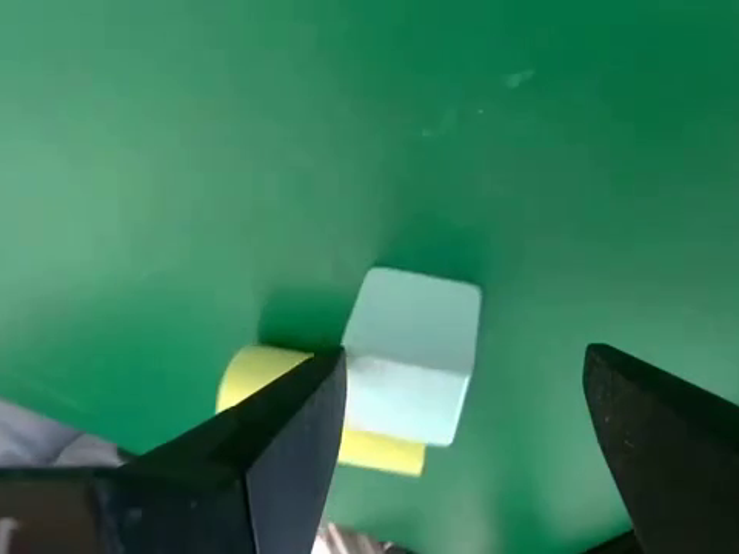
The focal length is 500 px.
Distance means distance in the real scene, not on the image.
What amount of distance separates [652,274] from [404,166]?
0.068 meters

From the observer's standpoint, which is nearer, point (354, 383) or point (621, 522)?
point (354, 383)

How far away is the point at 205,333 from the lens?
201 mm

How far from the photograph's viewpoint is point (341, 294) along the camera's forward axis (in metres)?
0.160

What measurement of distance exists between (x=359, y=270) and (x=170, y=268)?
71mm

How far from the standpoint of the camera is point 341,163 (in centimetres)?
12.6

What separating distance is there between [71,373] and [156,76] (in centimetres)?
19.5

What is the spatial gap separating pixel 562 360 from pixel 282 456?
108mm

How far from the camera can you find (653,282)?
121mm

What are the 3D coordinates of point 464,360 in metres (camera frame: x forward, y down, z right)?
(0.114, 0.019, 0.022)

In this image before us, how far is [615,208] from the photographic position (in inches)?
4.35

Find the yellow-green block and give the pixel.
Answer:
(253, 371)

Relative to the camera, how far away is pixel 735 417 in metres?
0.065

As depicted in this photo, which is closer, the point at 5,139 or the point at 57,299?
the point at 5,139

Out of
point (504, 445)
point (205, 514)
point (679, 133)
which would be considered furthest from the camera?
point (504, 445)

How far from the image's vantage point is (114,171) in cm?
15.3

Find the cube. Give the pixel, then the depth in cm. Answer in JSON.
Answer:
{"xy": [410, 354], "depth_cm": 11.3}

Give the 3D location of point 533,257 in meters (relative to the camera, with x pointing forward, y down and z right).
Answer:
(0.127, -0.005, 0.043)

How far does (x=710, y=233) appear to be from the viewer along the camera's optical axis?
0.107 meters
